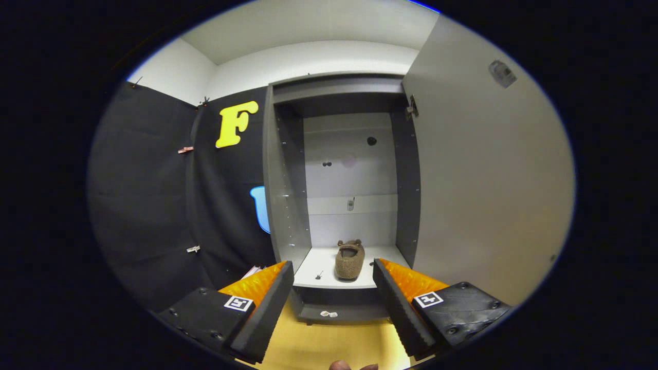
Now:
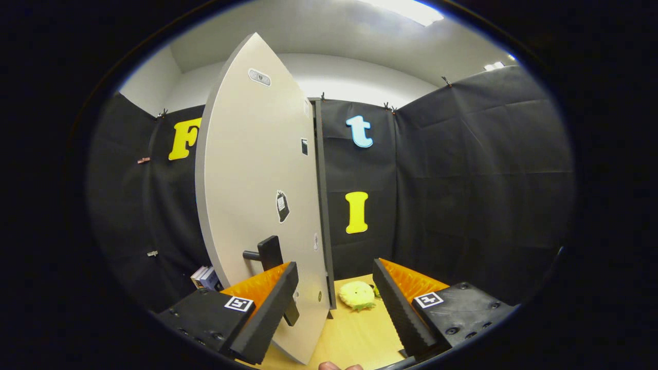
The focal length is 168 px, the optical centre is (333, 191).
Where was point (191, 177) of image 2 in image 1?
[245, 166]
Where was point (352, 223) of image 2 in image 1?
hidden
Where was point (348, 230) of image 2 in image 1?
hidden
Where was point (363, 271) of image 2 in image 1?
hidden
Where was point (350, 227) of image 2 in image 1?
hidden
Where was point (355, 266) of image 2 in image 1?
hidden
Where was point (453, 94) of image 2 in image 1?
out of view
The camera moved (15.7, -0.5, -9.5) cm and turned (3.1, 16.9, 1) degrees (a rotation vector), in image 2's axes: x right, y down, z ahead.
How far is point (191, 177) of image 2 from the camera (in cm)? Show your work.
Match in image 1: (245, 166)
Lens distortion: too large to triangulate
Estimated depth ≈ 68.9 cm
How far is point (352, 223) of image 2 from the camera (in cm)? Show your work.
Match in image 1: hidden, so can't triangulate
Estimated depth ≈ 96.6 cm
